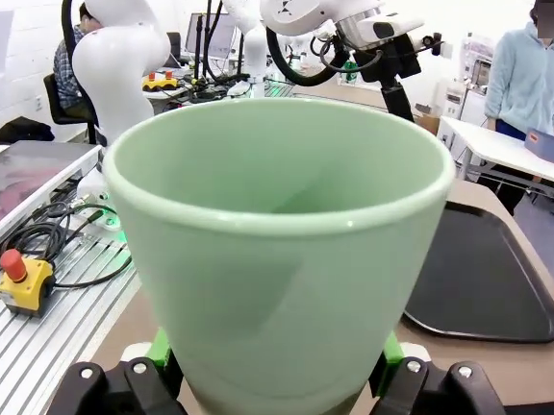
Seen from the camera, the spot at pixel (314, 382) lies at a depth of 7 centimetres.
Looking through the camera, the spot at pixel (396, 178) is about 10 centimetres away.
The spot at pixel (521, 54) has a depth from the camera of 131 centimetres.
